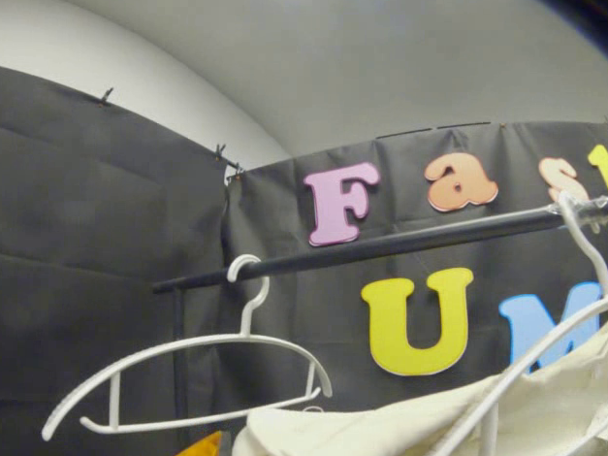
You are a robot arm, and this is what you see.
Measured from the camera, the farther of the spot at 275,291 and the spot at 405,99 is the spot at 405,99.
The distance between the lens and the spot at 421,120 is 2.52 meters.
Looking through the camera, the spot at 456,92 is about 2.12 meters away.
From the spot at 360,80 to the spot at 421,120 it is 0.72 meters.
